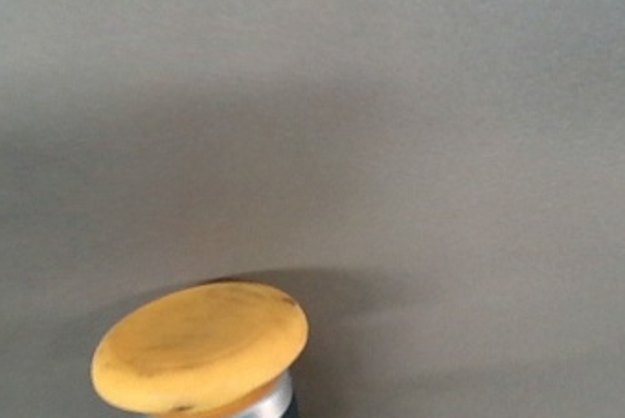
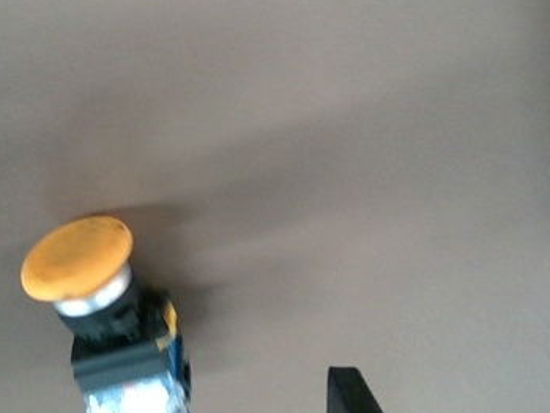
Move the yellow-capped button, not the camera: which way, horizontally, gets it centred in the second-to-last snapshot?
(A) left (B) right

B

